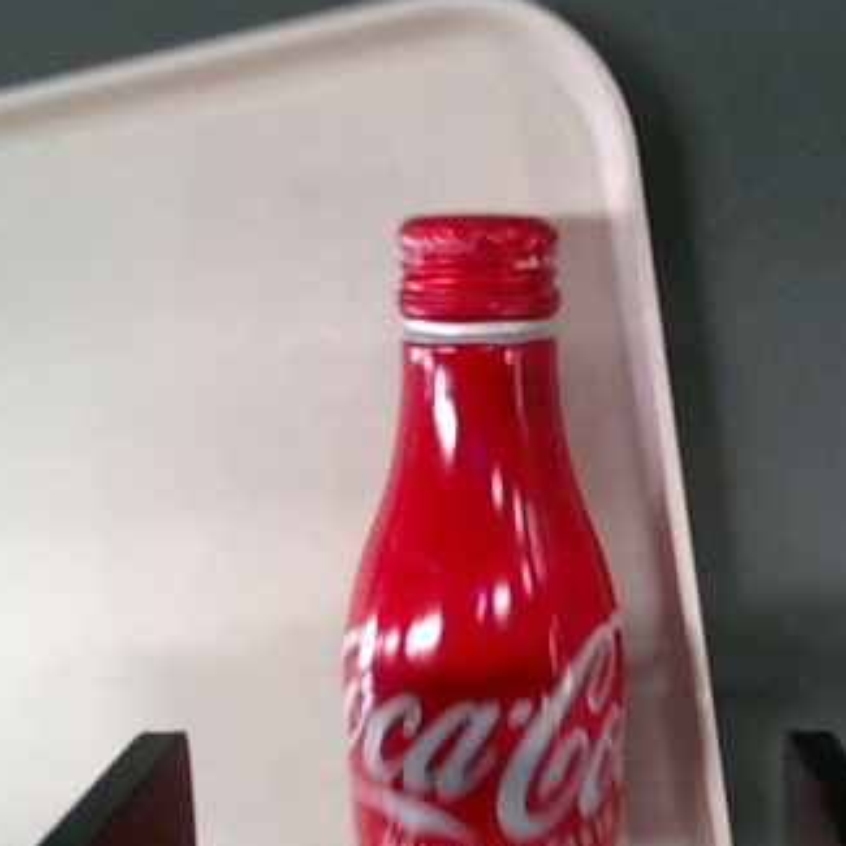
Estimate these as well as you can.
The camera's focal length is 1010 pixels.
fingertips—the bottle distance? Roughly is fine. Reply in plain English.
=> Distance from the claw tips to the bottle is estimated at 0.02 m.
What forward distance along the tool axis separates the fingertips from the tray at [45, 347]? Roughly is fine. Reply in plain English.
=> The fingertips would draw level with the tray after a forward move of 0.09 m.
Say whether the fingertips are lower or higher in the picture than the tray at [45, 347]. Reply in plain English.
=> In the picture, the fingertips appear lower than the tray at [45, 347].
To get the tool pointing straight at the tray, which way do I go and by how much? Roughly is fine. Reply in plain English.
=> Depth aside, aligning with the tray needs a move of 0.11 m to the left and 0.06 m up.
